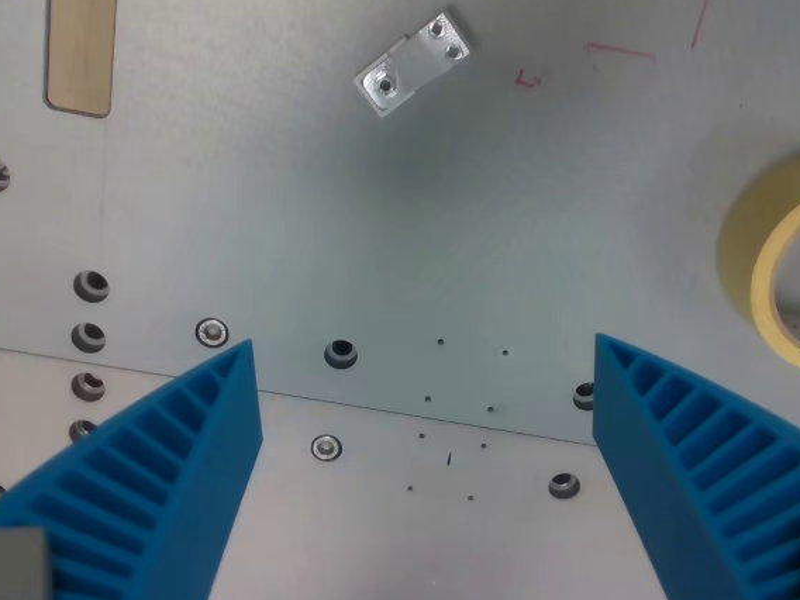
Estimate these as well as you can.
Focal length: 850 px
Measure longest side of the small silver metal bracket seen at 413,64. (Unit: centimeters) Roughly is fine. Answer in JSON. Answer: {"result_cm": 5}
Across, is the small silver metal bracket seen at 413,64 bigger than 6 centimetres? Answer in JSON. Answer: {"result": false}
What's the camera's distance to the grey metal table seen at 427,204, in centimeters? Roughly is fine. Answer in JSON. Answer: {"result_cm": 44}
